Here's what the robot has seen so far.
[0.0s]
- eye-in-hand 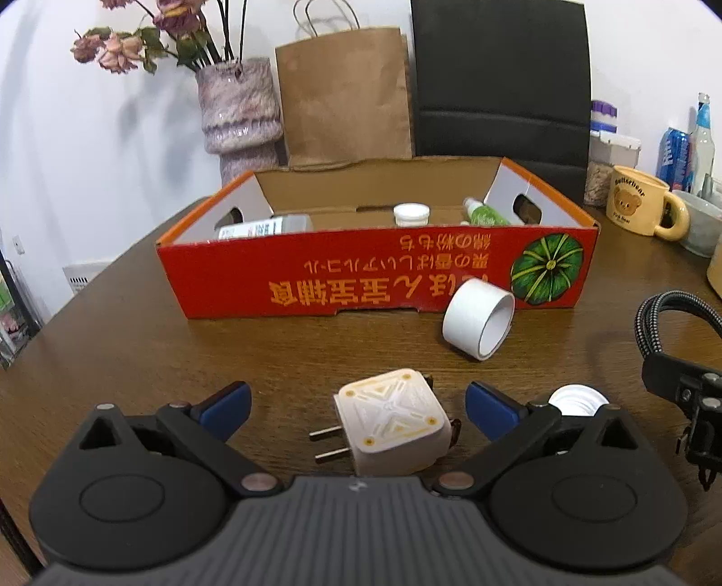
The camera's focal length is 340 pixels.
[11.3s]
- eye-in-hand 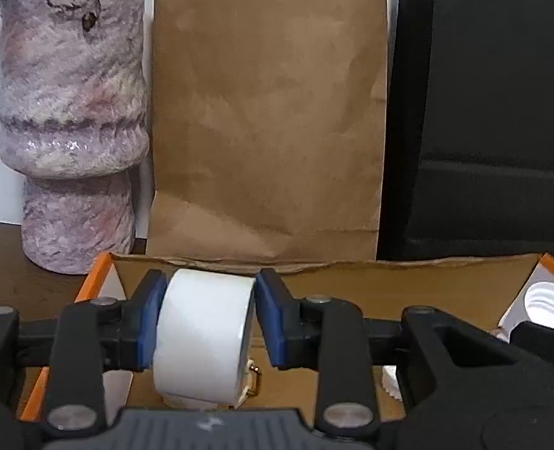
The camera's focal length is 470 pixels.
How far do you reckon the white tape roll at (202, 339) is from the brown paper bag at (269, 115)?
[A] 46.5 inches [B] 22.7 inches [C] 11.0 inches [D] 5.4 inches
C

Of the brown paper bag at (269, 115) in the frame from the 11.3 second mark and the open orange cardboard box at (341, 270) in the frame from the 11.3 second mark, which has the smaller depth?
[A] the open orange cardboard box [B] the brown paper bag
A

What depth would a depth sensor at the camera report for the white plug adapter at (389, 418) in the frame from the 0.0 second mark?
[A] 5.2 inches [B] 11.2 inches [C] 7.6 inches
A

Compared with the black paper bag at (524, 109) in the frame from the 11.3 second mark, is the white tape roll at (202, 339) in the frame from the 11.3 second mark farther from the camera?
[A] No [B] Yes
A

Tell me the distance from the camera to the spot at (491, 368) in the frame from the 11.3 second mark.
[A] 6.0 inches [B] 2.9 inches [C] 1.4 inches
B

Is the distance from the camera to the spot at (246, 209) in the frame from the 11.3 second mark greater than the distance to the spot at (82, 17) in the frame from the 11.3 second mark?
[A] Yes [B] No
A

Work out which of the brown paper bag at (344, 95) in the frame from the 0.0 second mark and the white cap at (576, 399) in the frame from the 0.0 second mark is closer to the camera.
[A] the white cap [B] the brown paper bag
A

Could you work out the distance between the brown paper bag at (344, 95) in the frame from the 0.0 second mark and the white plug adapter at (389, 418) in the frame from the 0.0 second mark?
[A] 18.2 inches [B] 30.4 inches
A

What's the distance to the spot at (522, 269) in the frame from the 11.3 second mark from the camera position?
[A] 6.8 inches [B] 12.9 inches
B

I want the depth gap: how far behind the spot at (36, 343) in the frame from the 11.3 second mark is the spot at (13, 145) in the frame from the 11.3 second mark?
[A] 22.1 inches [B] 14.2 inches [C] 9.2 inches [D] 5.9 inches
C

